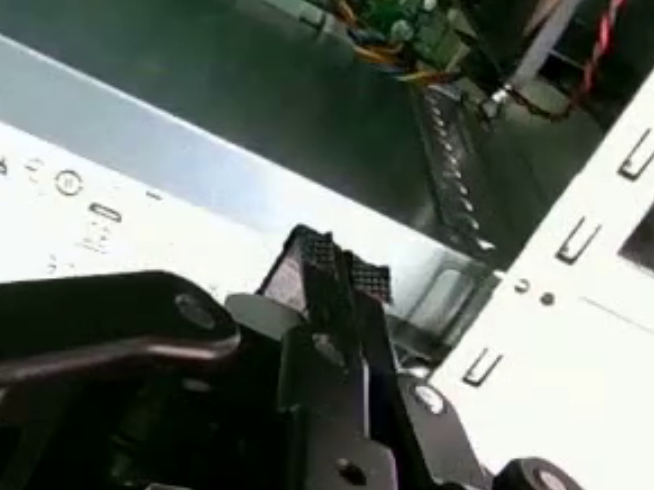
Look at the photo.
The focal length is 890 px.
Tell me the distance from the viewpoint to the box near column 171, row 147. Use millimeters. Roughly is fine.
204 mm
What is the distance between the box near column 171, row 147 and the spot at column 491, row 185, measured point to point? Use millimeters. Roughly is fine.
107 mm
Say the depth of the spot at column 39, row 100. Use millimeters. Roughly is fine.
199 mm
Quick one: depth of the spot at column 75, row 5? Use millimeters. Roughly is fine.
234 mm
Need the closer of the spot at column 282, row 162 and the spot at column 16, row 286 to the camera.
the spot at column 16, row 286
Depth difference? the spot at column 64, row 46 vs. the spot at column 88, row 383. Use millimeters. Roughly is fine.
109 mm
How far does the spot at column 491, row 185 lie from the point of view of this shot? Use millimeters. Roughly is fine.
271 mm
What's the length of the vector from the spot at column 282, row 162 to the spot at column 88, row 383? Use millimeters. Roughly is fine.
119 mm
